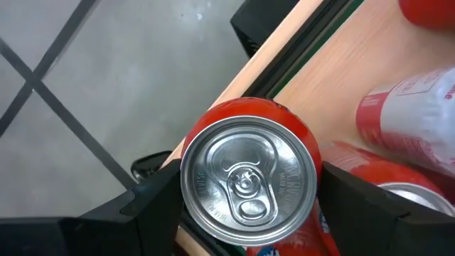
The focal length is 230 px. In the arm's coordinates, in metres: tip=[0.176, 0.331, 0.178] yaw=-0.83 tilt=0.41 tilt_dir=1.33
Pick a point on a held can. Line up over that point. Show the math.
Held can: pixel (249, 178)
Going straight down, the gripper lands at: (250, 170)
Error right in the image ≈ 0.003 m
Error up in the image ≈ 0.002 m
Image right, in the arm's axes = (cos(yaw), sin(yaw)) = (cos(-0.83), sin(-0.83)) = (0.675, -0.738)
Image up, in the arm's axes = (-sin(yaw), cos(yaw)) = (0.738, 0.675)
Move = error right × image right + error up × image up = 0.003 × (0.675, -0.738) + 0.002 × (0.738, 0.675) = (0.004, -0.001) m
Target = tip + move = (0.176, 0.331) + (0.004, -0.001) = (0.180, 0.330) m
Distance to move = √(0.004² + (-0.001)²) = 0.004 m
Lined up to begin with (within 0.02 m)? 0.004 < 0.02, so yes
